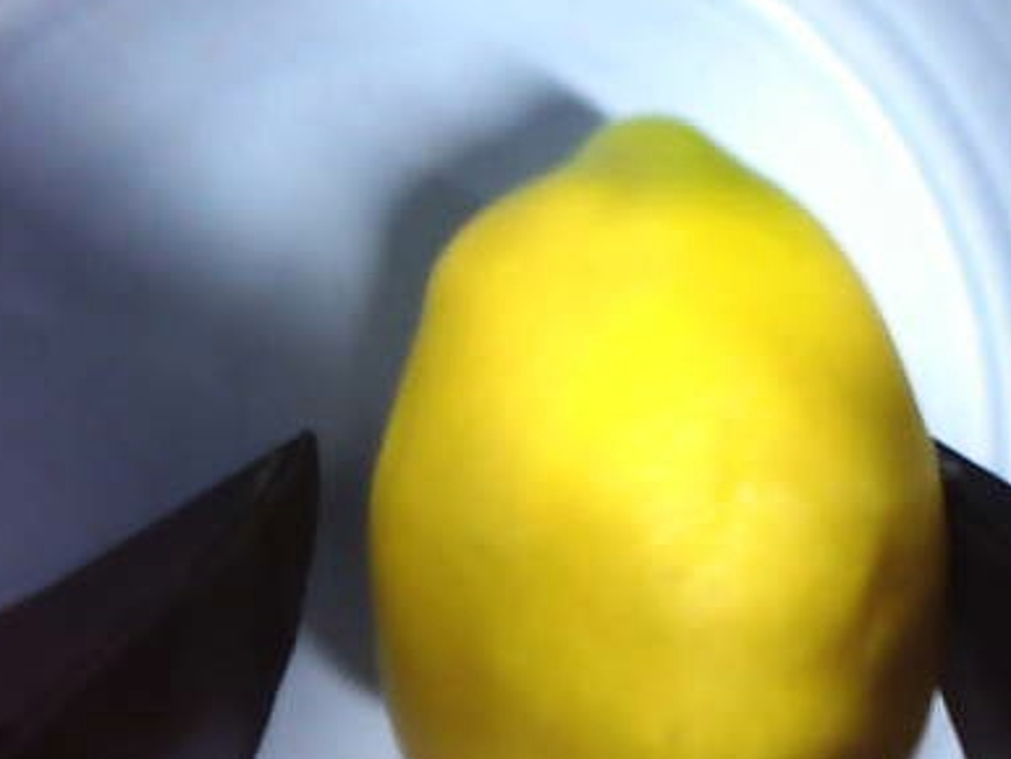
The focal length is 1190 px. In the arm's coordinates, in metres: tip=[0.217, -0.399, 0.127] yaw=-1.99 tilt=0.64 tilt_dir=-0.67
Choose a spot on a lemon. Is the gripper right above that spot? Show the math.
Lemon: at (656, 524)
Spot straight below the gripper: (608, 472)
Offset right in the image ≈ -0.004 m
Offset up in the image ≈ -0.006 m
Image right, in the arm's axes = (cos(yaw), sin(yaw)) = (cos(-1.99), sin(-1.99)) = (-0.407, -0.913)
Image up, in the arm's axes = (-sin(yaw), cos(yaw)) = (0.913, -0.407)
Move = offset right × image right + offset up × image up = -0.004 × (-0.407, -0.913) + (-0.006) × (0.913, -0.407) = (-0.004, 0.006) m
New position = tip + move = (0.217, -0.399) + (-0.004, 0.006) = (0.213, -0.393) m
Distance to move = √((-0.004)² + 0.006²) = 0.007 m
Lined up (within 0.02 m)? 0.007 < 0.02, so yes
